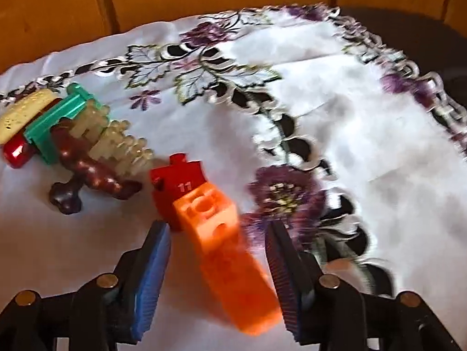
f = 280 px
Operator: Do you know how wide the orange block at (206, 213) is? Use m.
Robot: 0.024 m
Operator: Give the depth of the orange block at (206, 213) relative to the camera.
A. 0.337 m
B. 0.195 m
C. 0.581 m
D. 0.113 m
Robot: D
